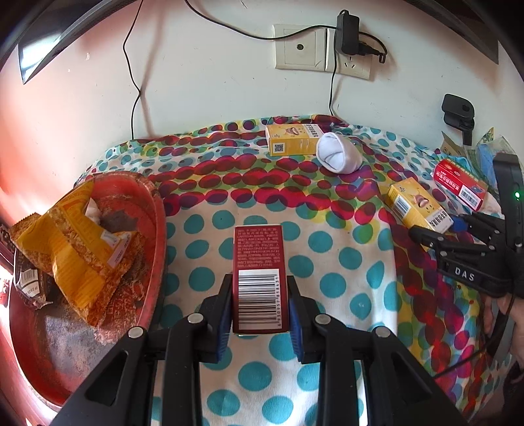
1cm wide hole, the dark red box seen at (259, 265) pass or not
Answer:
no
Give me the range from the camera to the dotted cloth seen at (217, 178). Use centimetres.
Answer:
26.2cm
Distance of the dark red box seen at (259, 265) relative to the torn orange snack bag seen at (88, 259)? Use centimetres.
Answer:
14.4cm
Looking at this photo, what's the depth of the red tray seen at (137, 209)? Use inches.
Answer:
9.1in
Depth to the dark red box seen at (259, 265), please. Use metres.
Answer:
0.102m
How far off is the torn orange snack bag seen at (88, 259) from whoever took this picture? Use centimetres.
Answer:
12.1cm
